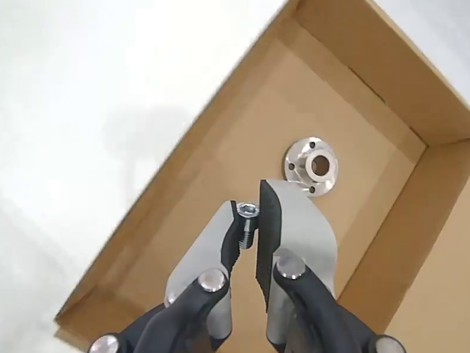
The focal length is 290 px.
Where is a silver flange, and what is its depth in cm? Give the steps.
Pixel: (311, 164)
Opposite edges: (288, 149), (335, 181)
Size in the image = √((335 - 288)² + (181 - 149)²) = 57 px
Actual size ≈ 5.0 cm
Depth = focal length × actual size / size in the image = 290 × 5.0 / 57 = 25.4 cm
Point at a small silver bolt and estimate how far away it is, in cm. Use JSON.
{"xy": [247, 225], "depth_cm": 11.4}
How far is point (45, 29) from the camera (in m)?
0.214
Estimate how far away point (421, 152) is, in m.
0.296
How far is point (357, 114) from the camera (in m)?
0.280
